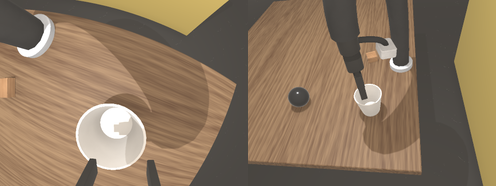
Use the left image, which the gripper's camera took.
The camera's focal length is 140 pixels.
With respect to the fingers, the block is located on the left.
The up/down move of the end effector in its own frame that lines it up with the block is 8.3 centimetres up.
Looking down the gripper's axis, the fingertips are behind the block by 8.9 centimetres.
